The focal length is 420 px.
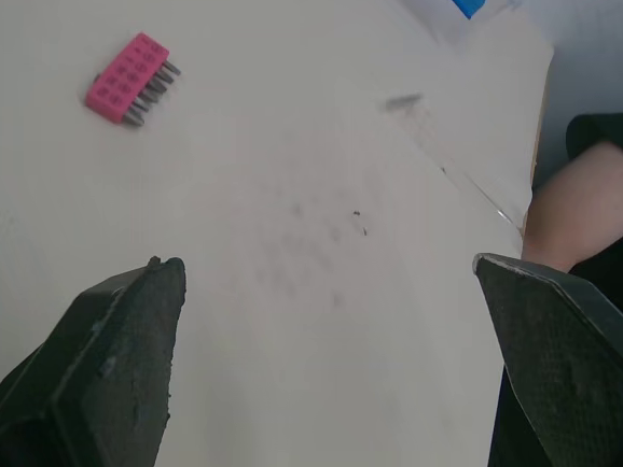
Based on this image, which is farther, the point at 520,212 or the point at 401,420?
the point at 520,212

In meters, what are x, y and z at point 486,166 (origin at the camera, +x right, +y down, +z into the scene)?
(0.144, -0.056, 0.353)

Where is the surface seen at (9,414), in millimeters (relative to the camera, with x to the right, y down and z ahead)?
(-38, 23, 52)

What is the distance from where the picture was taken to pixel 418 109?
324 mm

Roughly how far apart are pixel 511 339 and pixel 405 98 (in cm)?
26.5

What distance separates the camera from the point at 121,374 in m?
0.063

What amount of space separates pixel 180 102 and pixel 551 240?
1.228ft

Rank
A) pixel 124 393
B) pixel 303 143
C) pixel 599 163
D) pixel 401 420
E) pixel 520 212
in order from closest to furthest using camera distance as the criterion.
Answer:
pixel 124 393, pixel 401 420, pixel 303 143, pixel 520 212, pixel 599 163

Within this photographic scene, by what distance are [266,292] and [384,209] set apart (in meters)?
0.101

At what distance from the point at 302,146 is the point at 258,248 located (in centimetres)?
7.1

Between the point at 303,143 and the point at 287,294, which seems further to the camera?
the point at 303,143

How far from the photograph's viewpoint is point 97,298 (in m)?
0.067

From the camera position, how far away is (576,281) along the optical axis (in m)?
0.072

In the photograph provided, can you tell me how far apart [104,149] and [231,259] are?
0.225 ft

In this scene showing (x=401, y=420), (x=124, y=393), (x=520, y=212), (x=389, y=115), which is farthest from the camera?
(x=520, y=212)

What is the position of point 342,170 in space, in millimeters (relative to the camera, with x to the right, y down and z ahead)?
(18, -37, 249)

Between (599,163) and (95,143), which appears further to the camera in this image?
(599,163)

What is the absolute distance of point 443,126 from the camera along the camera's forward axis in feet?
1.103

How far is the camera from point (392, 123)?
0.298 m

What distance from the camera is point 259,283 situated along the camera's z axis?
18.8 centimetres

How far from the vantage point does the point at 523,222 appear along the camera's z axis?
0.354m

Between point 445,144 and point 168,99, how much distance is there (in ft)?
0.702

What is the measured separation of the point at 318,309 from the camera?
20.2 centimetres
